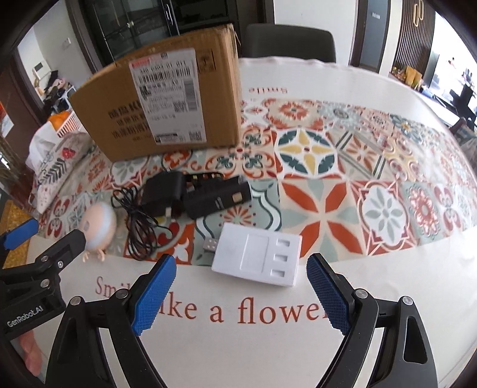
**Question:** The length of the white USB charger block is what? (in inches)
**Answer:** ~3.0 inches

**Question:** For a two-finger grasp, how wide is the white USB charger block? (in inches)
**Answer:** ~1.9 inches

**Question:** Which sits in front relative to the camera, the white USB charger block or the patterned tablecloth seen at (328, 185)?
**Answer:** the white USB charger block

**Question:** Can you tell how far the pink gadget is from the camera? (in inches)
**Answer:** ~7.0 inches

